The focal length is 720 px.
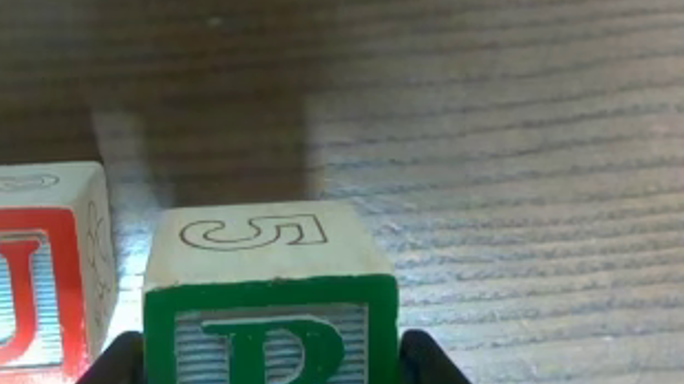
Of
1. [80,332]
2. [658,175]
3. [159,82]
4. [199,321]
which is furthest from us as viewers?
[658,175]

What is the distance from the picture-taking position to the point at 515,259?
0.151 meters

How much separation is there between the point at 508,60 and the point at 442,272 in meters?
0.044

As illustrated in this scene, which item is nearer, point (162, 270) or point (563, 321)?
point (162, 270)

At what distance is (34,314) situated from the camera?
0.106 m

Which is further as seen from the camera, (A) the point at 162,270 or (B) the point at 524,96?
(B) the point at 524,96

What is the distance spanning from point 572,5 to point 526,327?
0.215ft

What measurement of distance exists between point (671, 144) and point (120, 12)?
11.1 centimetres

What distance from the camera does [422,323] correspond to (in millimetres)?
152

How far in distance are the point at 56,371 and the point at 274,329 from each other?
0.156 feet

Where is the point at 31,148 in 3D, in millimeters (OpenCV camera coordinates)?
(-58, -8, 128)

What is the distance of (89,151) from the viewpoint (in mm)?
130

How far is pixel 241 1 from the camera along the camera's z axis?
0.128 metres

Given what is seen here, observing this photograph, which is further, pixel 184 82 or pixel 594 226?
pixel 594 226

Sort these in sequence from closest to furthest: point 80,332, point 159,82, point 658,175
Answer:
point 80,332 < point 159,82 < point 658,175

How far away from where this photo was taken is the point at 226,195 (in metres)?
0.137

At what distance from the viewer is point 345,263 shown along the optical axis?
86 millimetres

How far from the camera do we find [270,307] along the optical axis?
81 mm

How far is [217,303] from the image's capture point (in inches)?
3.16

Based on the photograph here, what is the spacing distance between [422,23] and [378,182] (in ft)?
0.103

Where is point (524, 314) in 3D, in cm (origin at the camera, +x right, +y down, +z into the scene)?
(3.6, 2.5, 15.5)

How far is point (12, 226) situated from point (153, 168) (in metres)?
0.035

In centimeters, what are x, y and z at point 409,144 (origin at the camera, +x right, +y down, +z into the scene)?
(1.2, -0.9, 14.1)
